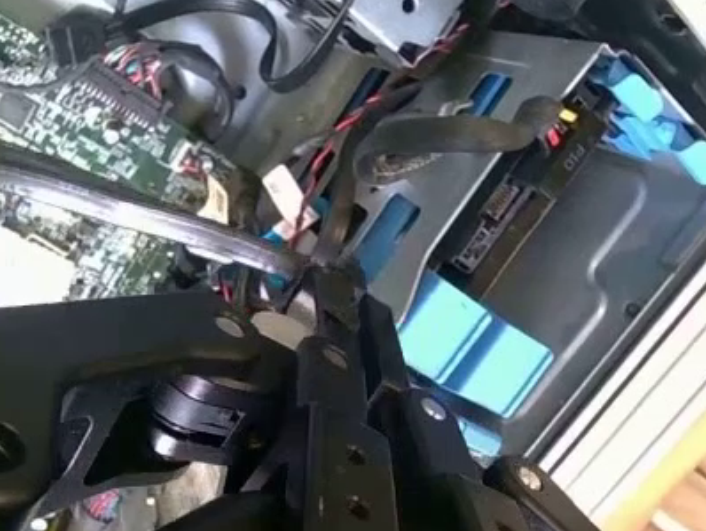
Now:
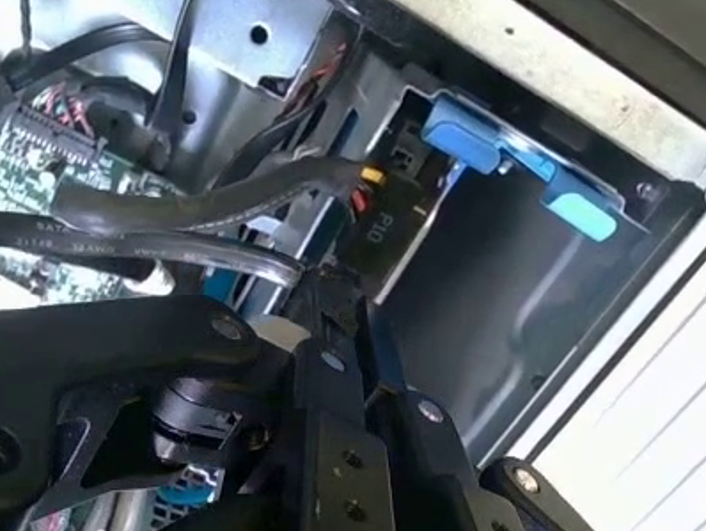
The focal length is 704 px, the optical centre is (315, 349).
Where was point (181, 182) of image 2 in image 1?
[228, 155]
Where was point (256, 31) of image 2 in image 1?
[407, 1]
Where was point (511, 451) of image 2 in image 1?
[623, 361]
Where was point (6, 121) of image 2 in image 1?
[75, 74]
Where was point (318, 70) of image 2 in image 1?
[444, 43]
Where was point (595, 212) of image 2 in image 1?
out of view
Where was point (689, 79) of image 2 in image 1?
out of view
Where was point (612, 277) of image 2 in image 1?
[693, 221]
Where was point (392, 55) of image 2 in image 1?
[544, 29]
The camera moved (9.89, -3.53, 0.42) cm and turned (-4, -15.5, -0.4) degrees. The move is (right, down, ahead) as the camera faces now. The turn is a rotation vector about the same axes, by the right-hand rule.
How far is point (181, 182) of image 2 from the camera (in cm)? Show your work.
Match in image 1: (228, 155)
Lens distortion: small
Corrected for the turn = (228, 155) rotated by (4, 15.5, 0.4) degrees = (422, 100)
Shift in x = 422 - 181 = 241 px
Pixels from centre = 422 - 315 = 107 px
Depth = (focal length × move right - pixels from centre × move ahead) / shift = (704 × 9.89 - 107 × 0.42) / 241 = (6962.56 - 44.94) / 241 = 6917.62 / 241 = 28.7 cm
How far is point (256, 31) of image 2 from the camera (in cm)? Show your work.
Match in image 1: (407, 1)
Lens distortion: small
Corrected for the turn = (407, 1) rotated by (4, 15.5, 0.4) degrees = (624, -92)
Shift in x = 624 - 256 = 368 px
Pixels from centre = 624 - 315 = 309 px
Depth = (focal length × move right - pixels from centre × move ahead) / shift = (704 × 9.89 - 309 × 0.42) / 368 = (6962.56 - 129.78) / 368 = 6832.78 / 368 = 18.6 cm
